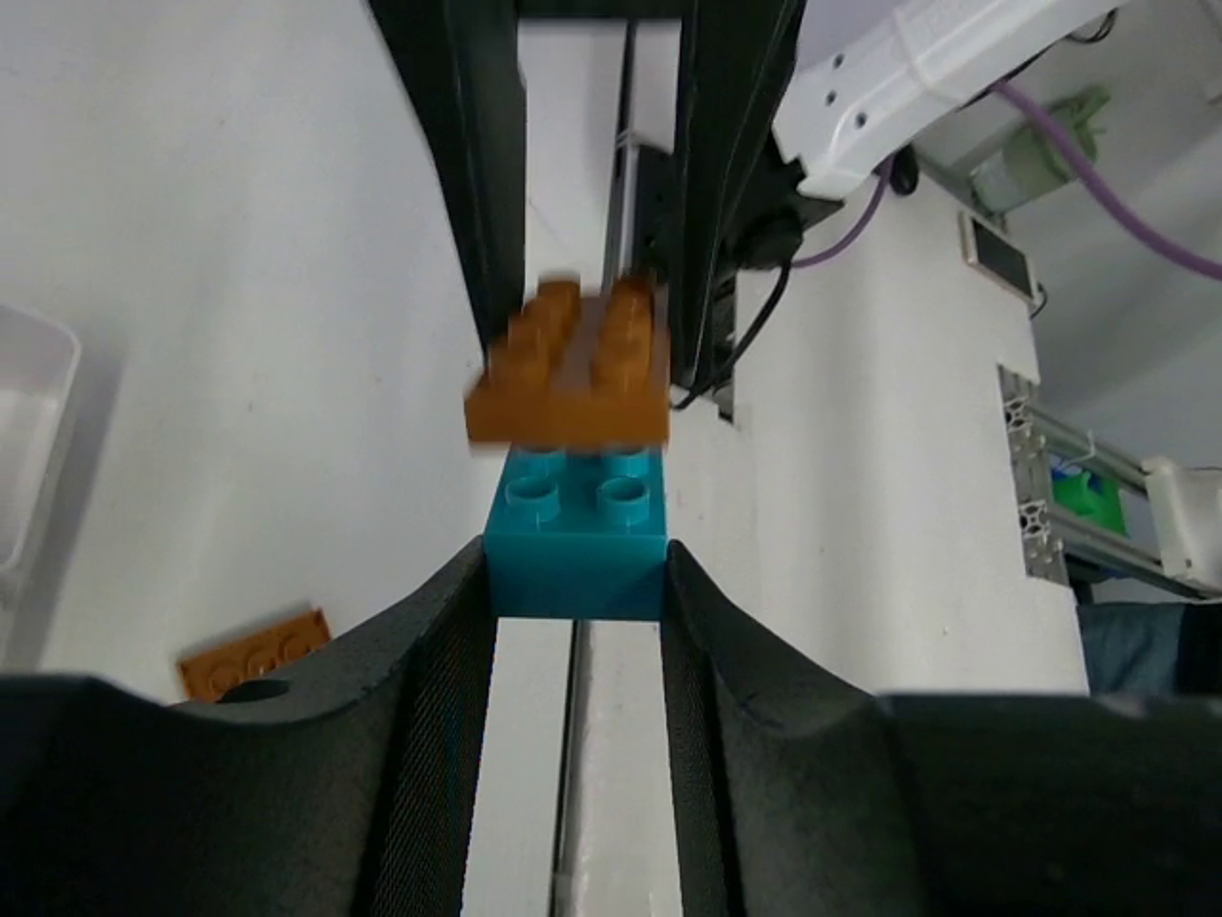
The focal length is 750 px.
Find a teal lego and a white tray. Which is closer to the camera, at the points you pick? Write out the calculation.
Teal lego: at (575, 535), depth ~ 12.7 cm
White tray: at (41, 352), depth ~ 28.5 cm
Compare the depths: 12.7 < 28.5
Answer: teal lego
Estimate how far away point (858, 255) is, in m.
0.73
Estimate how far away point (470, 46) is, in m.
0.12
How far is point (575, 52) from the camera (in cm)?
58.1
